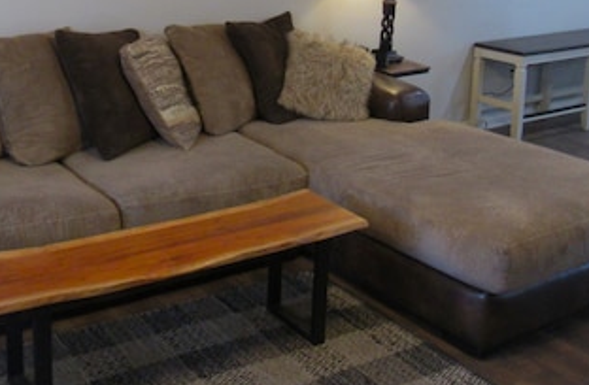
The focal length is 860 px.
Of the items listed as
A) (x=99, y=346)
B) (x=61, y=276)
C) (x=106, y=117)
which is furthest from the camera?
(x=106, y=117)

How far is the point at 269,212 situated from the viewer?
302cm

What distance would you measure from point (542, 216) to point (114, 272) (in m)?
1.55

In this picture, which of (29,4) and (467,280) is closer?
(467,280)

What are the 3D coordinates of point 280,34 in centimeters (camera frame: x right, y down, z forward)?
(-7, -79, 428)

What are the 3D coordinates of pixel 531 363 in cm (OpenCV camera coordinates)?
(81, 58, 313)

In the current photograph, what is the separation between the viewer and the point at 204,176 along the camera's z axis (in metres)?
3.37

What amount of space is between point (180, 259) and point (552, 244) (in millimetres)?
1315

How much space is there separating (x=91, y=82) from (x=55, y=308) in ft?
4.56

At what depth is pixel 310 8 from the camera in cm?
475

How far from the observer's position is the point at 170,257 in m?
2.63

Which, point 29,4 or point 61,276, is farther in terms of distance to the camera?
point 29,4

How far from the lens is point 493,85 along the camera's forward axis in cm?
587

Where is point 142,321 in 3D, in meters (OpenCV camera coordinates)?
(-0.56, 0.47, 3.17)

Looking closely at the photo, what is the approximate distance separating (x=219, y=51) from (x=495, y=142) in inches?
52.0

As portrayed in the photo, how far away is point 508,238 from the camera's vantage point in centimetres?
300

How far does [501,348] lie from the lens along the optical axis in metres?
3.19

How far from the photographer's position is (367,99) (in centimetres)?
425

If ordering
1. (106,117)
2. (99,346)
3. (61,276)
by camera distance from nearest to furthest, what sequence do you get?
(61,276) → (99,346) → (106,117)

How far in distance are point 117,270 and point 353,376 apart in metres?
0.90

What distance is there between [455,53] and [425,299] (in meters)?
2.72

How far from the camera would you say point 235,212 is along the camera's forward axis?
3.01m

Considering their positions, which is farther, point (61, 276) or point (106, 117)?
point (106, 117)
